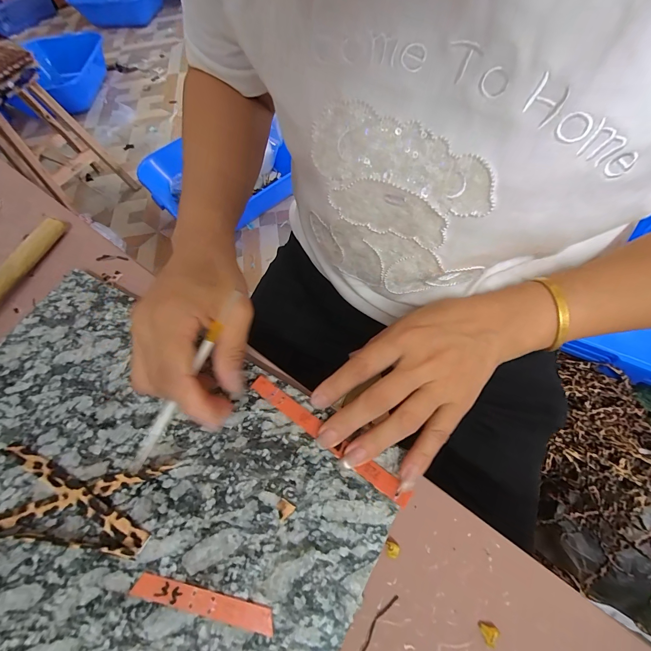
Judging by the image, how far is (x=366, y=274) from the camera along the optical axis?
261mm

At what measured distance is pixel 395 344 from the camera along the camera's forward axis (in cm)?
21.1

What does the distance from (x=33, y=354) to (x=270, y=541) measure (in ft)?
0.825

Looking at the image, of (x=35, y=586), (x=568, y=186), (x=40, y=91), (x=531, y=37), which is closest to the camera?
(x=531, y=37)

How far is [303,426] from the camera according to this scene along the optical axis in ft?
0.734

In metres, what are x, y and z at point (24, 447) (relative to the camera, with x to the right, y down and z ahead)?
(-0.222, 0.090, 0.232)

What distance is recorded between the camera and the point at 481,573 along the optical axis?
19.3cm

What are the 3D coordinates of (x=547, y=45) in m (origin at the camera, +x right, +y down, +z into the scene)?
(0.082, -0.103, 0.116)

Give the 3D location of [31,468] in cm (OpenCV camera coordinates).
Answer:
(-20.6, 10.0, 22.1)

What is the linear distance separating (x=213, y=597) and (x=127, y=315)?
0.733ft

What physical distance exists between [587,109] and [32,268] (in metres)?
0.450

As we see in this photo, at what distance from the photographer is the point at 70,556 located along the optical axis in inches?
7.87

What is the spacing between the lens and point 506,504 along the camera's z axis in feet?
1.092

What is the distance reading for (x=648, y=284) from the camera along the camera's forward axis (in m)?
0.228

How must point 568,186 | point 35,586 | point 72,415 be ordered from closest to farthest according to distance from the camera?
point 568,186
point 35,586
point 72,415

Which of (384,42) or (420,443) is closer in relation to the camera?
(384,42)

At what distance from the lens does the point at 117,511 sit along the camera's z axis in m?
0.209

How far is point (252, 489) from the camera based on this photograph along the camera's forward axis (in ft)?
0.687

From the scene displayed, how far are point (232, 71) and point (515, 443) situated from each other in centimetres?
47.0

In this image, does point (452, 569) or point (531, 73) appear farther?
point (452, 569)

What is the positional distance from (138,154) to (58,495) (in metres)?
1.748

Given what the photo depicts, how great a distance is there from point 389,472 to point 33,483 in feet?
0.813

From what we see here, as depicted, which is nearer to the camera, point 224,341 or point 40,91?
point 224,341
